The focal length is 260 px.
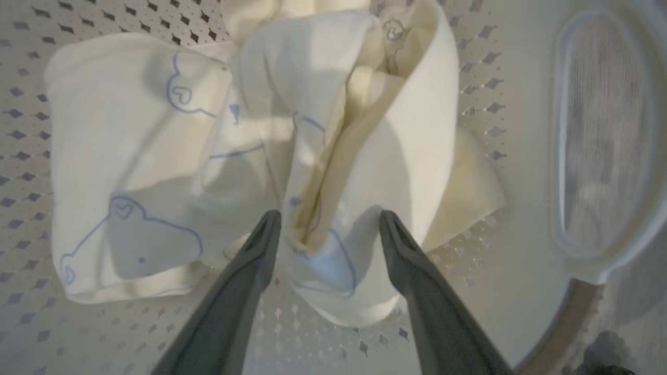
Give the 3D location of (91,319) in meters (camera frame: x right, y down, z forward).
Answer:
(-0.170, 0.096, 0.169)

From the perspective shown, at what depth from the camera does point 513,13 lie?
0.244 m

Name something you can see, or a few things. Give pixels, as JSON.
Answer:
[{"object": "clothes", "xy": [156, 157]}]

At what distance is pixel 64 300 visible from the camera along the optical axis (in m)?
0.171

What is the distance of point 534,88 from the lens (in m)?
0.268

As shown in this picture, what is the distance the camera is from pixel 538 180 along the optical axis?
29.1 cm

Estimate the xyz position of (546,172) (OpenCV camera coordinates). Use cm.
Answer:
(25.0, -1.1, 29.2)

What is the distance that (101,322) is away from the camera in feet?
0.557

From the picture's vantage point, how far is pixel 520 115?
0.882ft

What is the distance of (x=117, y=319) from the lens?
17.5 cm

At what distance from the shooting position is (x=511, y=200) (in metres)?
0.289
